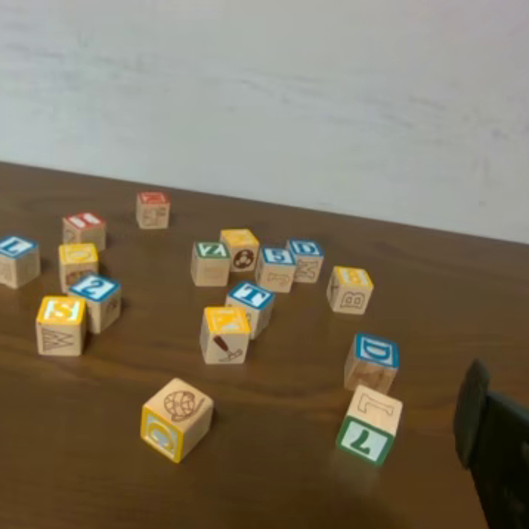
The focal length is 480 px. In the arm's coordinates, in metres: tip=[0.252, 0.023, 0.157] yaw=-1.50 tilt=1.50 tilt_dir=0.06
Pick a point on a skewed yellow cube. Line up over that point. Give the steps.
Skewed yellow cube: pixel (178, 408)
Going straight down, the gripper lands: below the image
Error right in the image ≈ -0.007 m
Error up in the image ≈ 0.132 m
Image right, in the arm's axes = (cos(yaw), sin(yaw)) = (cos(-1.50), sin(-1.50)) = (0.071, -0.997)
Image up, in the arm's axes = (-sin(yaw), cos(yaw)) = (0.997, 0.071)
Move = error right * image right + error up * image up = -0.007 * (0.071, -0.997) + 0.132 * (0.997, 0.071) = (0.131, 0.016) m
New position = tip + move = (0.252, 0.023) + (0.131, 0.016) = (0.383, 0.039) m
Length of the move = sqrt(0.131^2 + 0.016^2) = 0.132 m
Already lined up (within 0.02 m)? 0.132 >= 0.02, so no
